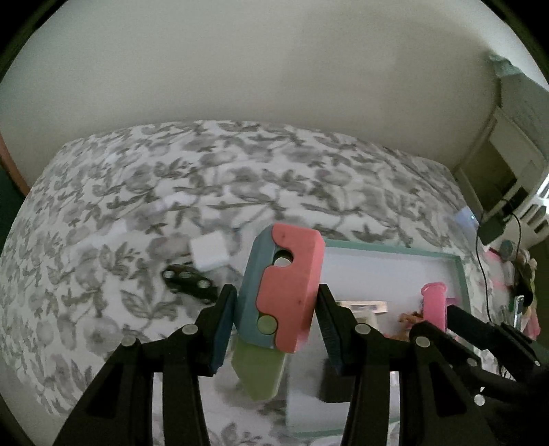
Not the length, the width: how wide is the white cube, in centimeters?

4.3 centimetres

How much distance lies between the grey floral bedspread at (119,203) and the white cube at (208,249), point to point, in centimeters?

21.5 centimetres

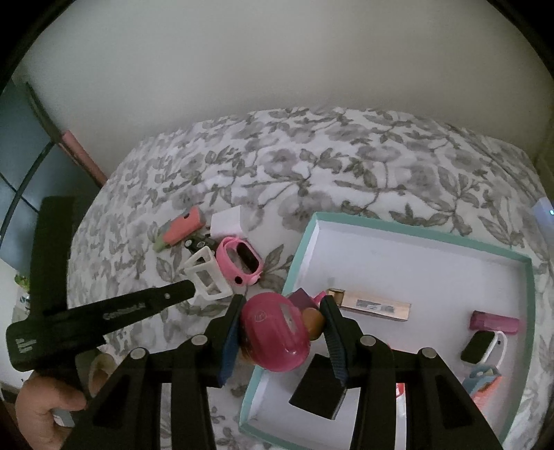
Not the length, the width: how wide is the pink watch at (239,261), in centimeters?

5.8 centimetres

